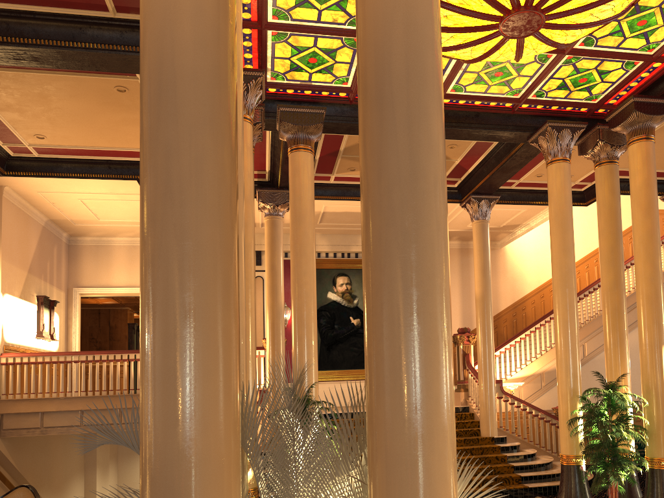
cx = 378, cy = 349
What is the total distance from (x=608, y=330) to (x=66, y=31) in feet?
26.5

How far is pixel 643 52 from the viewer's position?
23.8ft

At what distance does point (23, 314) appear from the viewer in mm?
12020

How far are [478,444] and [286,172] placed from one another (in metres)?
6.37

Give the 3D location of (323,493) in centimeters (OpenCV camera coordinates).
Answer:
(-24, 67, 265)

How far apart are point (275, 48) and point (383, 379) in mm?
6186

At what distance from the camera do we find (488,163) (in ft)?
34.6

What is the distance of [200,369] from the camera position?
1927 mm

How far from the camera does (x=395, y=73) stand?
2145mm

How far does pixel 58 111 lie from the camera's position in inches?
321

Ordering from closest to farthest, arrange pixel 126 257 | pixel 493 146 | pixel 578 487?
pixel 578 487, pixel 493 146, pixel 126 257

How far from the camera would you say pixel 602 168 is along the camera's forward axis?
8.76 m

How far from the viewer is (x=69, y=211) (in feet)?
42.2

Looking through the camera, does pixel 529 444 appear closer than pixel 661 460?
No

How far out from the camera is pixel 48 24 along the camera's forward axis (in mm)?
6137

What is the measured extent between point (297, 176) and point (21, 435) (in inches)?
305

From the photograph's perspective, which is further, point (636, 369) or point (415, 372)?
point (636, 369)

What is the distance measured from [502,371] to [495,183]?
4.30 meters

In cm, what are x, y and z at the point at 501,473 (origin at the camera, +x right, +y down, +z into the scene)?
(234, 229, 1040)

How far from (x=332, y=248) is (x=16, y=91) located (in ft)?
29.1

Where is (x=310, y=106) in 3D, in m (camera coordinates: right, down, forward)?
(-0.94, -3.31, 7.68)

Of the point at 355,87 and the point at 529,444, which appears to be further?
the point at 529,444

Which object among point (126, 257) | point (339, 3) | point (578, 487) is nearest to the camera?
point (339, 3)
